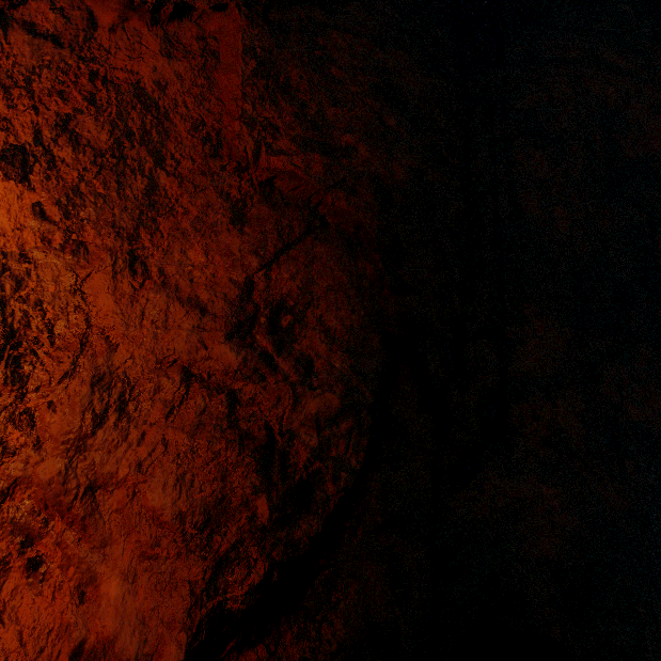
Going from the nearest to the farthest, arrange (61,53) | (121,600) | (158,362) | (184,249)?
(121,600), (158,362), (184,249), (61,53)

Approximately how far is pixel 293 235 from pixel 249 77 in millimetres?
874

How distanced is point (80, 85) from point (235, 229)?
104 centimetres

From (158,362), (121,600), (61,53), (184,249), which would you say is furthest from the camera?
(61,53)

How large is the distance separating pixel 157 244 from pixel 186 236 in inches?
5.4

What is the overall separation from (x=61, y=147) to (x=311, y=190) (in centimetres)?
118

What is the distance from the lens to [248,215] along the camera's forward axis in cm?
152

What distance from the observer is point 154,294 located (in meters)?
1.50

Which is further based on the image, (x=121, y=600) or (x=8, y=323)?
(x=8, y=323)

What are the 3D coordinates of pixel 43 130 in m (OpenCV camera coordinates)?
(-1.33, -0.92, 1.59)

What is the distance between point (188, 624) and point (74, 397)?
1020 mm

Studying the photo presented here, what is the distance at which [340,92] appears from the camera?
167cm

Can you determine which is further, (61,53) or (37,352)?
(61,53)

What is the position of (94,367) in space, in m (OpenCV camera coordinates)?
(-1.03, 0.16, 1.50)

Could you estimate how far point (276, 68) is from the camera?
1670mm

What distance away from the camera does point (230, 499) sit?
1.12 meters

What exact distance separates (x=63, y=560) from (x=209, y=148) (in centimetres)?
179

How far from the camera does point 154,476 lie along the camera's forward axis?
1.23m

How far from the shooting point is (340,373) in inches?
50.2

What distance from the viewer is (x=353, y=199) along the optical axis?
4.92ft

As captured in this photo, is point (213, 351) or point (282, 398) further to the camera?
point (213, 351)

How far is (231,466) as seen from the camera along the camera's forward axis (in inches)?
46.4

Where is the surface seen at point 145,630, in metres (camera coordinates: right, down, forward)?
(-0.54, 0.88, 1.00)
